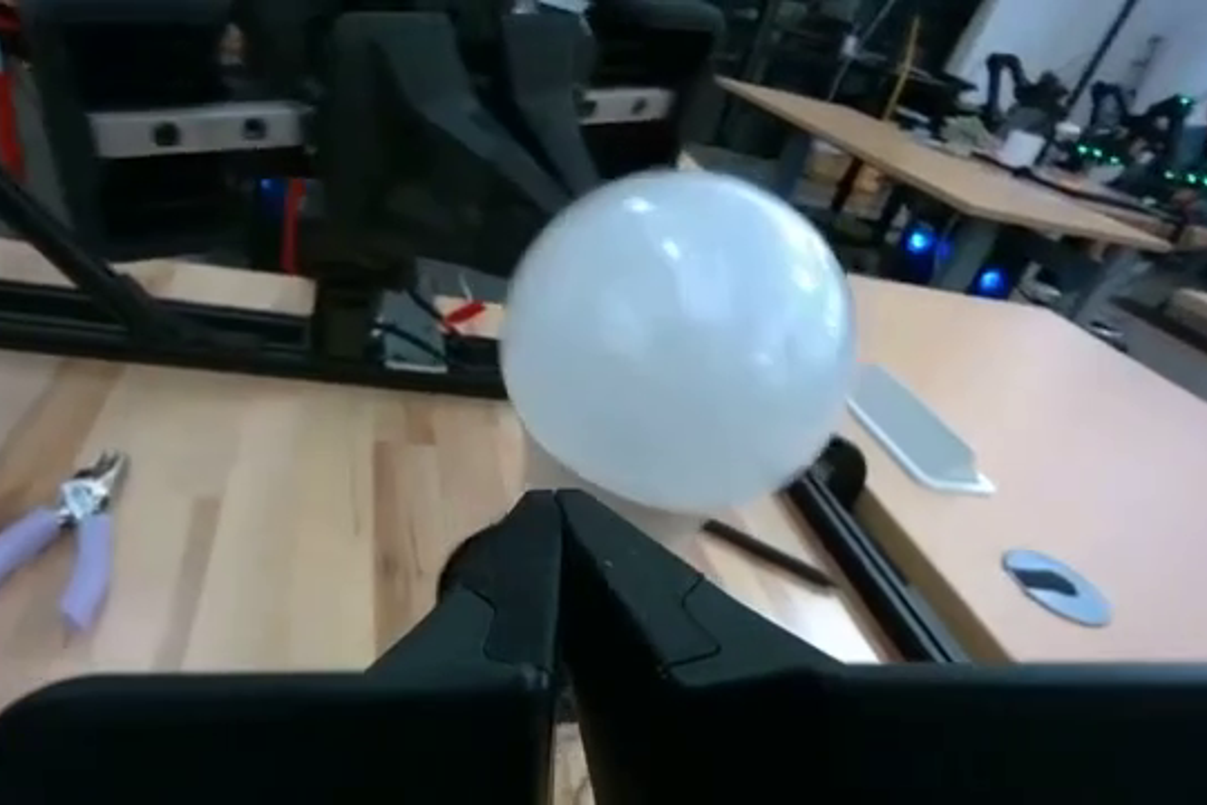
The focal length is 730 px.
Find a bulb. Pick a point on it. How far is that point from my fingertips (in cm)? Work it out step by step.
Where the fingertips would meet: pixel (573, 521), depth ≈ 10.9 cm
Bulb: pixel (678, 327), depth ≈ 11.9 cm
Forward = object depth − fingertip depth = 11.9 − 10.9 = 1.0 cm
Right of the fingertips ≈ 1.8 cm
Down from the fingertips ≈ -3.0 cm
Total distance = √(forward² + right² + down²) = √(1.0² + 1.8² + (-3.0)²) = 3.6 cm
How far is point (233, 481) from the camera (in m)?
0.455
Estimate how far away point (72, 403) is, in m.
0.483
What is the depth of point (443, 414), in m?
0.569
